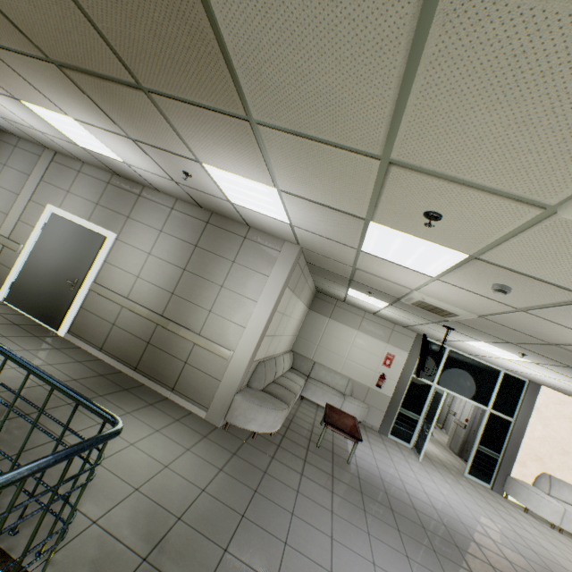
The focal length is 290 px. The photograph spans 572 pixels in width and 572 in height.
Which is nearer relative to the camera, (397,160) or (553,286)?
(397,160)

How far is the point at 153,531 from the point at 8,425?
180 centimetres

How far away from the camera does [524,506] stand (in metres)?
7.88

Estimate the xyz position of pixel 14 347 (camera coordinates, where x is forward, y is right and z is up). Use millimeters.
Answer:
(4305, -4083, -921)

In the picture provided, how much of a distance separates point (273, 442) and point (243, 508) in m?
1.88

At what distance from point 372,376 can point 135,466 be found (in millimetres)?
7563

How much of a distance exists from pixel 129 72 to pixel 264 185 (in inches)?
57.0

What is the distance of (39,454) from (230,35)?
3674mm

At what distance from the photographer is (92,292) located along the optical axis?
217 inches

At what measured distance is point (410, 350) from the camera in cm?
905

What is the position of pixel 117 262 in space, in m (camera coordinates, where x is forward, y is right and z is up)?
(5.55, -3.27, 0.46)

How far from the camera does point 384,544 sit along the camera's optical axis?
11.8 ft

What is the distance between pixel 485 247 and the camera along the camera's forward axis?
7.84 feet

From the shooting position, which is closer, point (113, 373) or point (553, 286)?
point (553, 286)

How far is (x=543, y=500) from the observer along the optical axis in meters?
7.20

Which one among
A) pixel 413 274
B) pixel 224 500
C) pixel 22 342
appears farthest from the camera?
pixel 22 342

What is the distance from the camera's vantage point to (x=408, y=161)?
1.78 m

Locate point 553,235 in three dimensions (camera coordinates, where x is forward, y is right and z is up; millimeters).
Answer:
(1864, 1745, 329)

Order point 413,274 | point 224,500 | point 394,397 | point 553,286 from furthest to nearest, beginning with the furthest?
1. point 394,397
2. point 413,274
3. point 224,500
4. point 553,286

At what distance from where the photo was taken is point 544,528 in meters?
6.83

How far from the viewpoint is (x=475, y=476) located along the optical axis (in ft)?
27.1

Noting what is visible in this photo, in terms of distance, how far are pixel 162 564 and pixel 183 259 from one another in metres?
4.20

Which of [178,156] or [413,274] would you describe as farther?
[413,274]
